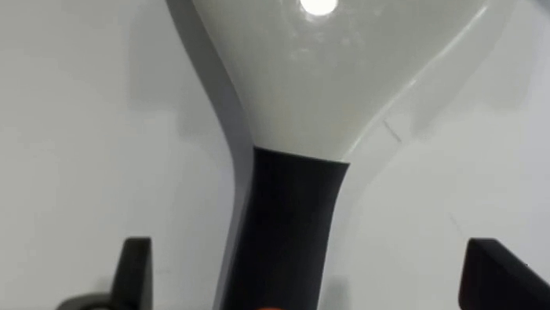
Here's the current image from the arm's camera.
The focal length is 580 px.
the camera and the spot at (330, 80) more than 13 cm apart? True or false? true
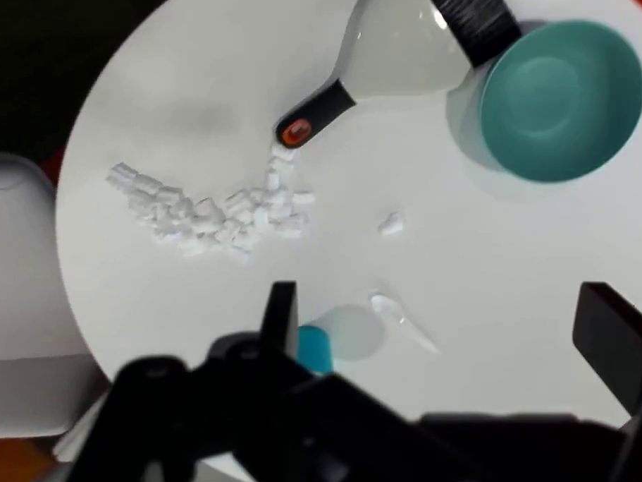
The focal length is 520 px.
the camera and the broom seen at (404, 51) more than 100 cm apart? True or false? false
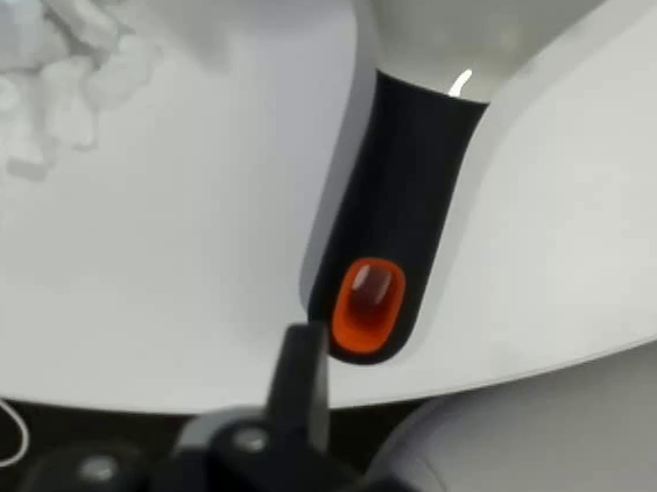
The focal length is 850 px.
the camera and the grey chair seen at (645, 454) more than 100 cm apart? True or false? false
